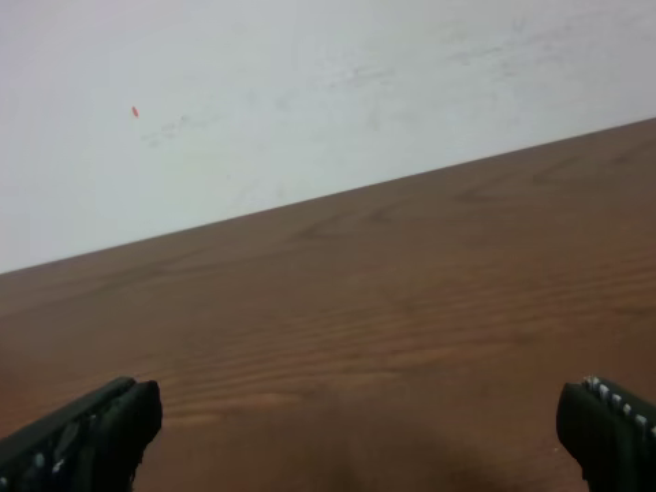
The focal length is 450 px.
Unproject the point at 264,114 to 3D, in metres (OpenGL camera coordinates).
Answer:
(-0.079, 0.166, -0.565)

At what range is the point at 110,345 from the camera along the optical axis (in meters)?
0.44

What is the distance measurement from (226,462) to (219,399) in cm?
5.8

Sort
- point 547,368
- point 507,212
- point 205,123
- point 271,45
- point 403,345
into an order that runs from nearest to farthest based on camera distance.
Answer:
point 547,368 < point 403,345 < point 507,212 < point 271,45 < point 205,123

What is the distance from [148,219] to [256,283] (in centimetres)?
24.0

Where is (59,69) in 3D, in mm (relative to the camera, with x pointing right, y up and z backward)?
(-310, 205, -535)

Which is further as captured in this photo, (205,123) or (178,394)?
(205,123)

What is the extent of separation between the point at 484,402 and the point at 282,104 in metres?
0.43

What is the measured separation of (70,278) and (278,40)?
0.39 m

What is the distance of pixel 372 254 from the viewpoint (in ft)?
1.51

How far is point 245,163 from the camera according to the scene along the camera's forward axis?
59.3cm

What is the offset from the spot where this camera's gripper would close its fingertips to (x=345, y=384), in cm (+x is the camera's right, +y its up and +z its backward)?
(0.7, -6.7, -22.7)

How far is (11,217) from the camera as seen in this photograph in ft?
2.01

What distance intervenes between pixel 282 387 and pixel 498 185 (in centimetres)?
35.8

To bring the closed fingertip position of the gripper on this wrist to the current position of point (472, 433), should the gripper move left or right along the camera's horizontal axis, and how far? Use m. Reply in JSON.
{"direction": "right", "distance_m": 0.082}

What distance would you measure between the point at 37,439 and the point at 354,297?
1.139 feet

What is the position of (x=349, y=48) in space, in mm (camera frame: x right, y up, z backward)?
(26, 239, -535)

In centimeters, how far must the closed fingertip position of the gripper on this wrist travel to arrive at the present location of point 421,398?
21.9

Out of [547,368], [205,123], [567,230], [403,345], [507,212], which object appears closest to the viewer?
[547,368]

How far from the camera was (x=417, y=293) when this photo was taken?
15.39 inches

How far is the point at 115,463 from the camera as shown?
0.09 metres

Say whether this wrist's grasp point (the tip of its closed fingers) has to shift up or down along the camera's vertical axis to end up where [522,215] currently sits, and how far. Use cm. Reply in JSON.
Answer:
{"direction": "up", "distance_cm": 6.7}

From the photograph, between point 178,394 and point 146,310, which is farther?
point 146,310

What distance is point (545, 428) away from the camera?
25.3 centimetres

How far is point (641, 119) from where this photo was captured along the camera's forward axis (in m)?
0.59

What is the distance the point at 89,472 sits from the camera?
0.272 feet

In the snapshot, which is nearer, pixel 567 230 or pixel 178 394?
pixel 178 394
